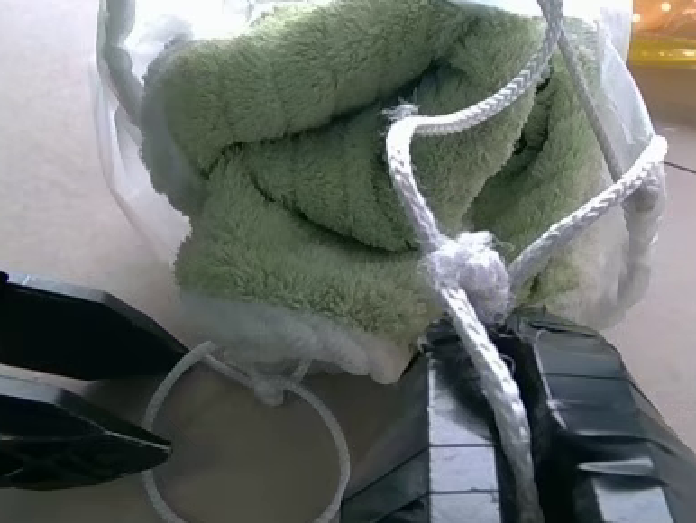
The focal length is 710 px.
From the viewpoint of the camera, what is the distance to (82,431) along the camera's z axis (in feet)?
0.548

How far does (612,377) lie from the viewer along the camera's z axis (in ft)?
0.223

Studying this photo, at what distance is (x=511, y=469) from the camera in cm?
6.3

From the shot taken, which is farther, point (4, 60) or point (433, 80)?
point (4, 60)

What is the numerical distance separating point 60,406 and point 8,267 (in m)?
0.119

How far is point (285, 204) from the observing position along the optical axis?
0.164 metres

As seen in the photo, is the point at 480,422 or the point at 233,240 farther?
the point at 233,240

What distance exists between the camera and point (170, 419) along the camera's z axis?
0.208 metres

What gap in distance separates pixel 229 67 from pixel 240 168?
2.3cm

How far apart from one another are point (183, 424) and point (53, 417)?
0.157 ft

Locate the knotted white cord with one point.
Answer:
(473, 284)

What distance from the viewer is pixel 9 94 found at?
1.176 feet

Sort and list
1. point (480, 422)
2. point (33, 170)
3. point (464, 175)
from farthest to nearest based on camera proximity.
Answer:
point (33, 170) → point (464, 175) → point (480, 422)

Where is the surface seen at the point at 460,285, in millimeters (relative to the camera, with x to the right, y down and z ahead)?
(13, 3, 80)

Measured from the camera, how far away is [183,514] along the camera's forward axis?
0.190m

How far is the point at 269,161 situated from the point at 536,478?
11.4 centimetres

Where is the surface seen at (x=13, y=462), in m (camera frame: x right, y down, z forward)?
(-0.075, 0.045, 0.165)

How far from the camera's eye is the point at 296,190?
0.527 feet
